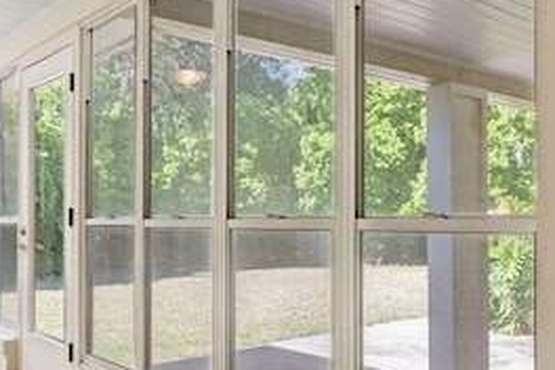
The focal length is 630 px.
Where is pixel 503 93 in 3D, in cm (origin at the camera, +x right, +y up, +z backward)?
(61, 24, -174)

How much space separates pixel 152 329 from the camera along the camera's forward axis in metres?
3.04

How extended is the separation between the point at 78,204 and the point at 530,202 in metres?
2.61

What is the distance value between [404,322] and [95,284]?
212 cm

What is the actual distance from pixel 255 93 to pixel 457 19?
0.86 metres

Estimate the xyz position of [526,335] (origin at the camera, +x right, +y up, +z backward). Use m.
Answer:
(0.65, -0.40, -1.69)

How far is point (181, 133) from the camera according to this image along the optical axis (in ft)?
9.50

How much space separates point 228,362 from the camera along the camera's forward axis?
8.29 ft

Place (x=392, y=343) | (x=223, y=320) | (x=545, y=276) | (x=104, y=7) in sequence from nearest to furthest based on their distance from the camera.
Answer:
1. (x=545, y=276)
2. (x=392, y=343)
3. (x=223, y=320)
4. (x=104, y=7)

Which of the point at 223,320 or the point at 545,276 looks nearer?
the point at 545,276

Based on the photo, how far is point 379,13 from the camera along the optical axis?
210cm

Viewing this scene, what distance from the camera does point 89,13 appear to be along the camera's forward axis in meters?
3.53

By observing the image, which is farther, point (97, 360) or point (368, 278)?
point (97, 360)

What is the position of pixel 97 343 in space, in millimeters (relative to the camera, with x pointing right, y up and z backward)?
(-1019, -899, -3494)

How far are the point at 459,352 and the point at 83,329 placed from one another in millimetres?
2347

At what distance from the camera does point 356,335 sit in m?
2.03

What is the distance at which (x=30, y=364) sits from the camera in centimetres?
429

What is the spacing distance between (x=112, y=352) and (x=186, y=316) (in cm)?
77

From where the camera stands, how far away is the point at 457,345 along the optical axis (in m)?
1.87

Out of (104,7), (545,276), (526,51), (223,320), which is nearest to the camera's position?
(545,276)

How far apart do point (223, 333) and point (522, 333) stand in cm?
123

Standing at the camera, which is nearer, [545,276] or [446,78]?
[545,276]

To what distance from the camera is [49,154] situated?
4.17 m
